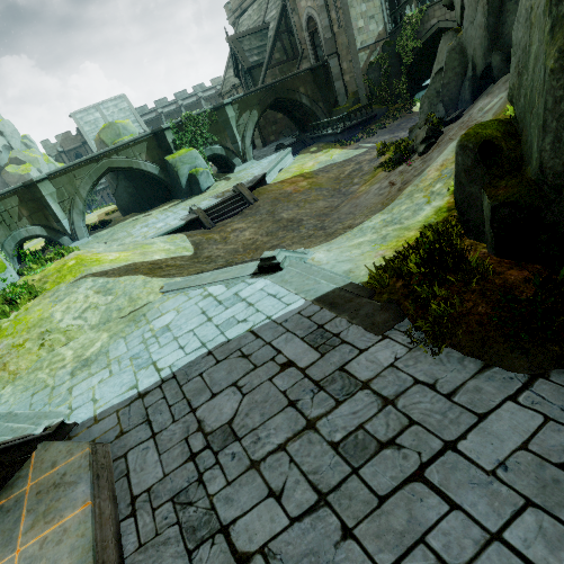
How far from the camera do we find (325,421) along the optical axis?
4.69 metres

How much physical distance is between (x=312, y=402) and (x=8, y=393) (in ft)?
26.7

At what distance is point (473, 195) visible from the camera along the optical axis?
691 centimetres

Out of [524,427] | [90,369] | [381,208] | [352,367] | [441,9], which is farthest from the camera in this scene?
[441,9]

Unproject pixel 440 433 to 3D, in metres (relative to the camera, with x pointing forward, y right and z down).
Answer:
(4.04, 1.77, 1.72)

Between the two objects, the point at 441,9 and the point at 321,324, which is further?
the point at 441,9

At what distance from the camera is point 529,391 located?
4188mm

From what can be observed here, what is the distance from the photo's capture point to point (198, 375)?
6.55m

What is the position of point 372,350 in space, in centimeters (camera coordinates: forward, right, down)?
(562, 138, 109)

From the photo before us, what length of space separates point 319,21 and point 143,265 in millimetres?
28609

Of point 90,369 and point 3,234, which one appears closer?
point 90,369

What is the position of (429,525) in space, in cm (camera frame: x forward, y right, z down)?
(326, 136, 226)

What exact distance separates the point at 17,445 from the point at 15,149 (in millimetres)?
58150

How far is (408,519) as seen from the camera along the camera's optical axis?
132 inches

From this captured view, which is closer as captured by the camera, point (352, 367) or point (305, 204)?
point (352, 367)

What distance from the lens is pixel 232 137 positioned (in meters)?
29.2

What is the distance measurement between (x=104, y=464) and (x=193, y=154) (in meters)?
25.3

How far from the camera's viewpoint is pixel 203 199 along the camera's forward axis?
77.7ft

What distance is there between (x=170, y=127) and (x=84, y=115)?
36541 millimetres

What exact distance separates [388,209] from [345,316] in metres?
6.96

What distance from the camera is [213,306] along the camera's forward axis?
896 centimetres

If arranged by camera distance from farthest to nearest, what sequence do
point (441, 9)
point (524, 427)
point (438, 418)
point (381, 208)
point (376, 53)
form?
1. point (376, 53)
2. point (441, 9)
3. point (381, 208)
4. point (438, 418)
5. point (524, 427)

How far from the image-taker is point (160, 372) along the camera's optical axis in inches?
279
